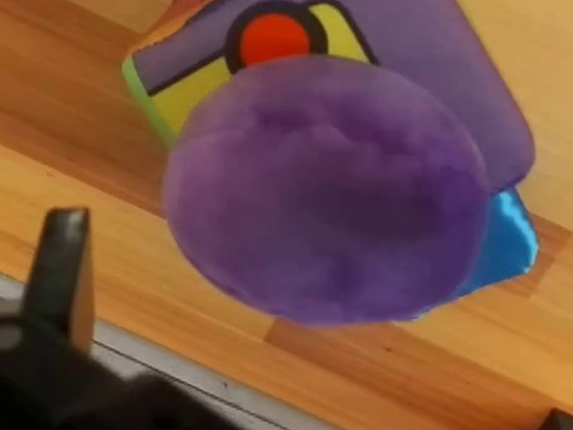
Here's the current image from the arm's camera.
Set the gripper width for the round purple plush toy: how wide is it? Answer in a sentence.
I'd say 64 millimetres.
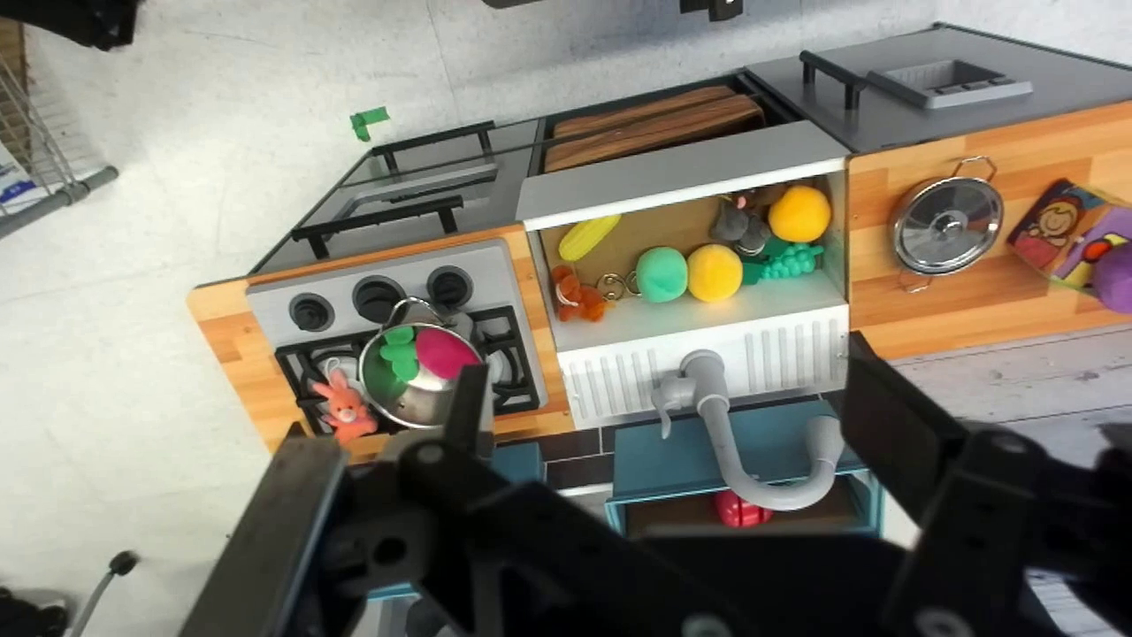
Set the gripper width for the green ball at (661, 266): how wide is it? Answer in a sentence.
I'd say 61 millimetres.
